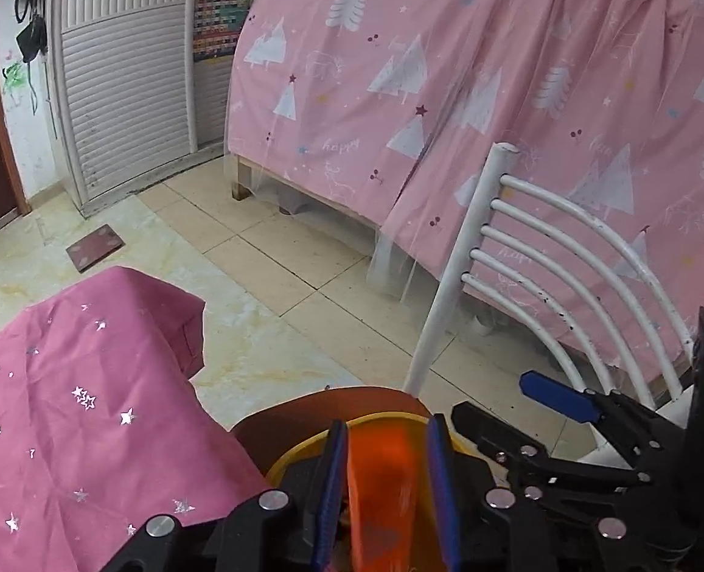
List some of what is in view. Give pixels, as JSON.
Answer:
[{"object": "motion-blurred orange wrapper", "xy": [383, 507]}]

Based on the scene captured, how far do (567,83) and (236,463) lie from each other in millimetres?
1128

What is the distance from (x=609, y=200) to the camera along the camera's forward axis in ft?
2.792

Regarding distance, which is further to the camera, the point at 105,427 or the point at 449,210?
the point at 449,210

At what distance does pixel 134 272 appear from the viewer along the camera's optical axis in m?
0.323

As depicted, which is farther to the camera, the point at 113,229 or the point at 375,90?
the point at 113,229

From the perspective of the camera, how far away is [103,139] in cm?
150.8

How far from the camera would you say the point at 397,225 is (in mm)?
1196

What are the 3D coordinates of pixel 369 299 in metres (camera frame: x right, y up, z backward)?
(0.063, -0.048, -1.383)

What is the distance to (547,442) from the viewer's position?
100.4 centimetres

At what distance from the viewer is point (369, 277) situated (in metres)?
1.326

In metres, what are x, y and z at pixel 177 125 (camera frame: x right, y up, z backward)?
(-0.999, 0.938, -1.835)

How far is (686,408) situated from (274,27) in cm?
164.2

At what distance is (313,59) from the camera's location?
118.6 cm

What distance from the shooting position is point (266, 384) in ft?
3.551

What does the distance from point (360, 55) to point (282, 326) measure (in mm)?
972

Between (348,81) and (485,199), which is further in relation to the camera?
(348,81)

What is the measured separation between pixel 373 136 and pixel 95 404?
3.818ft
